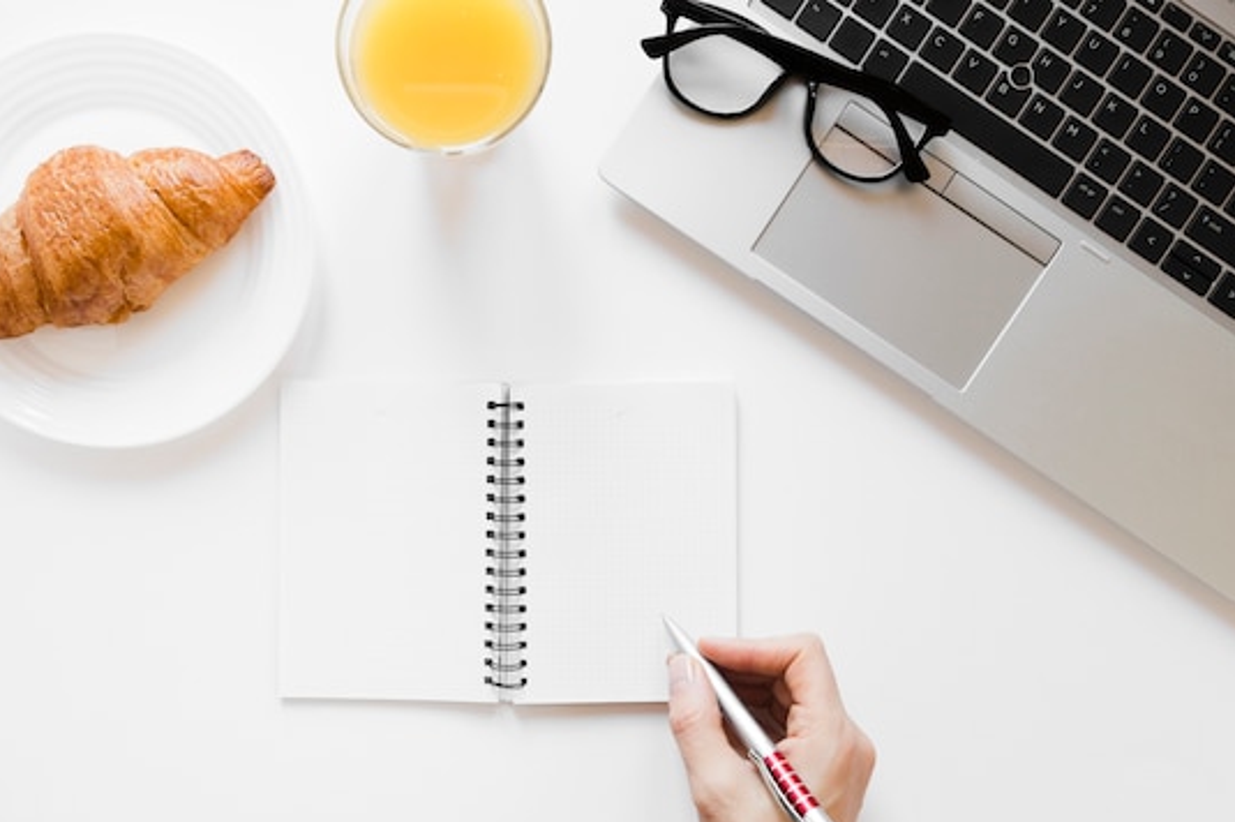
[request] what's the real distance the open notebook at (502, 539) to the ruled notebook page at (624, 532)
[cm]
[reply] That's roughly 5.7 cm.
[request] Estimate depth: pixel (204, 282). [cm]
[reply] The depth is 77.1 cm.
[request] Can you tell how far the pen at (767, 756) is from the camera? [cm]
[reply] It's about 71.2 cm away.
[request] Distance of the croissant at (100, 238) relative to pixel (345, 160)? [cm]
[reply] About 11.9 cm.
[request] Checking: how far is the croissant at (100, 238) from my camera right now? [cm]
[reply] The camera is 73.6 cm from the croissant at (100, 238).
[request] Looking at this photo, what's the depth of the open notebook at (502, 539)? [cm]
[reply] The depth is 77.8 cm.
